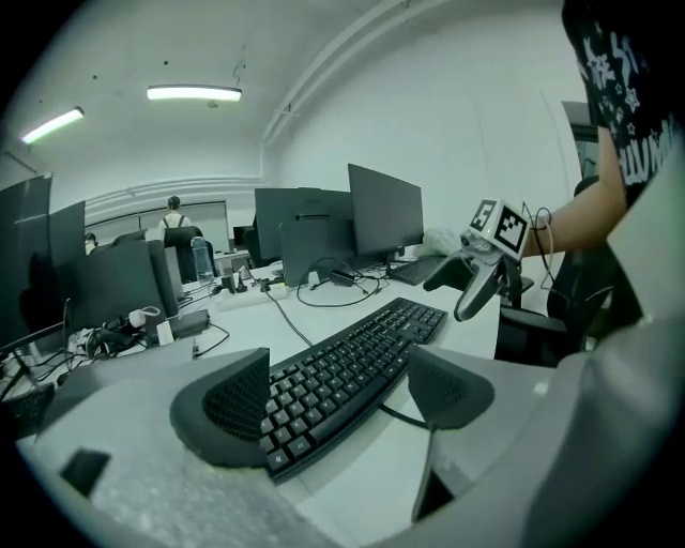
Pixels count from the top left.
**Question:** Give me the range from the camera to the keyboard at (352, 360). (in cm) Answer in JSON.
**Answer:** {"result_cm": 22}

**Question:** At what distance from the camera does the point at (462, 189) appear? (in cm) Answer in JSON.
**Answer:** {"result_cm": 88}

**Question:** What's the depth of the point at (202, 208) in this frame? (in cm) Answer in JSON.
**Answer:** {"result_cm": 227}

